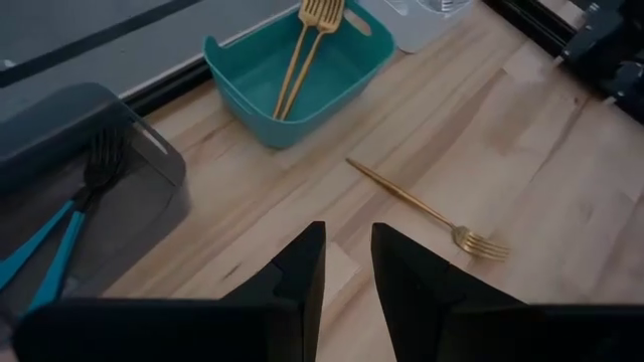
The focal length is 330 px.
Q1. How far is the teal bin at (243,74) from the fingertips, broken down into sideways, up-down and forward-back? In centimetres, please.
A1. left: 11.4, then up: 4.5, then forward: 33.7

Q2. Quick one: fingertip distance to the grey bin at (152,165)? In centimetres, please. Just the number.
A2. 31.1

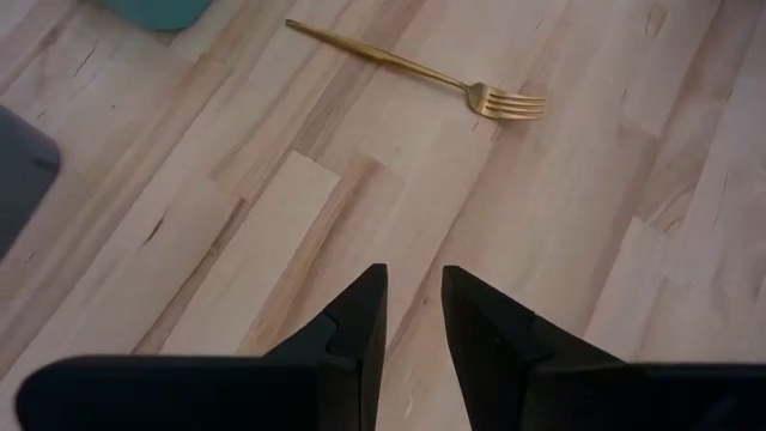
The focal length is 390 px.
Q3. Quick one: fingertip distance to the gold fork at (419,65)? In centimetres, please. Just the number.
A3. 25.1

